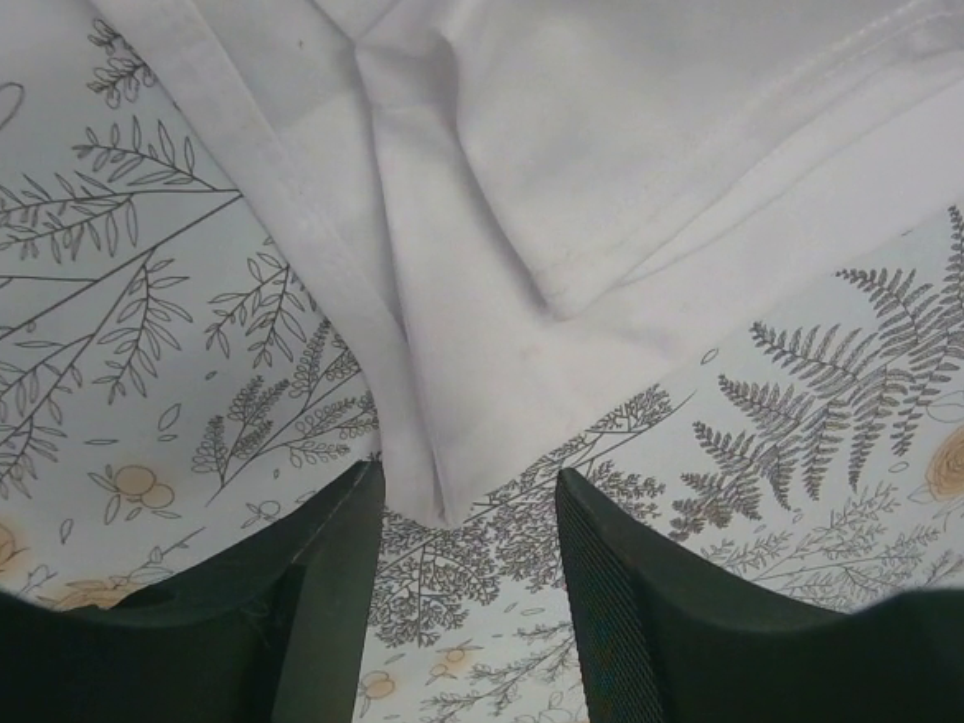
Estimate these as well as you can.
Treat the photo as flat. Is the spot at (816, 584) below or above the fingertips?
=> below
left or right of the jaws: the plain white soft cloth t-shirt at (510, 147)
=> right
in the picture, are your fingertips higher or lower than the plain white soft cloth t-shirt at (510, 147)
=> lower
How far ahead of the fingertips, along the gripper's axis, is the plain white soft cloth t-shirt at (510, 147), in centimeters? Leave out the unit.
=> 6.6
